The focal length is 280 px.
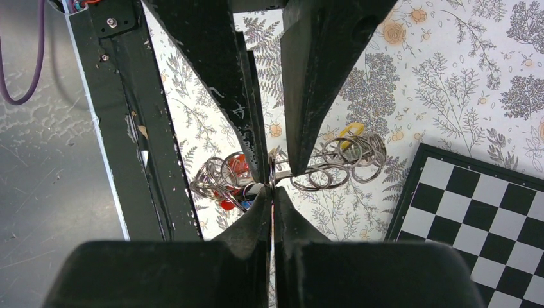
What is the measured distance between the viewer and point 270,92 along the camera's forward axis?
41.1 centimetres

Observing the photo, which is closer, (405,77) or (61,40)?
(405,77)

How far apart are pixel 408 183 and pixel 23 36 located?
2.119ft

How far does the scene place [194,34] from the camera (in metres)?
0.072

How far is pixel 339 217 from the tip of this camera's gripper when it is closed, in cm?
28.9

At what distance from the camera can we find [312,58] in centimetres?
8.6

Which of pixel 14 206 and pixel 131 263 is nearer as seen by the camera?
pixel 131 263

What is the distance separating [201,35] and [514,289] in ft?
1.632

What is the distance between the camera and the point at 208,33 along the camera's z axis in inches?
2.86

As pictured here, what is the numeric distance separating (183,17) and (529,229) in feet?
1.574

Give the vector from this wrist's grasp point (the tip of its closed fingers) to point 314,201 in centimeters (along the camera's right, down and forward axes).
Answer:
(6.1, 4.7, 26.6)

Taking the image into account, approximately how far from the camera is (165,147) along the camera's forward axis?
17.23 inches

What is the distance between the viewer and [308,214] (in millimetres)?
418

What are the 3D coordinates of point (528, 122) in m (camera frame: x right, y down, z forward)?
(0.343, -0.047, 0.370)

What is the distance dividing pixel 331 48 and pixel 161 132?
40.5cm

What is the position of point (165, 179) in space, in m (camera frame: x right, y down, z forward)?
(-0.175, 0.036, 0.442)

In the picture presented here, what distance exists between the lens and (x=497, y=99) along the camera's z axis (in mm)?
373

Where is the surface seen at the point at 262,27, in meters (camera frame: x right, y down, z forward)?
(-0.017, -0.189, 0.405)

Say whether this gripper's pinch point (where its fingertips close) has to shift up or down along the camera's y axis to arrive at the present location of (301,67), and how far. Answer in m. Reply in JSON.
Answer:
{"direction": "up", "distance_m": 0.050}

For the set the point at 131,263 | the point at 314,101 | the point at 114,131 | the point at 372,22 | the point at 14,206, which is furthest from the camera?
the point at 14,206

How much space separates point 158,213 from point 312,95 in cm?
42.0

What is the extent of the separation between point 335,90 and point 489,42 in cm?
40.3

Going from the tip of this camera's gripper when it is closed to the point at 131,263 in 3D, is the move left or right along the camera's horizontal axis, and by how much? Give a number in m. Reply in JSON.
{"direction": "left", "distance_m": 0.016}

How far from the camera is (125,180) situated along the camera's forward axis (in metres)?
0.448

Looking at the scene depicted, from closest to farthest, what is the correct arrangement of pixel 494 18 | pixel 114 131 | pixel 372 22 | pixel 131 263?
pixel 131 263, pixel 372 22, pixel 494 18, pixel 114 131

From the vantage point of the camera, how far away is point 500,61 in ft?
1.209
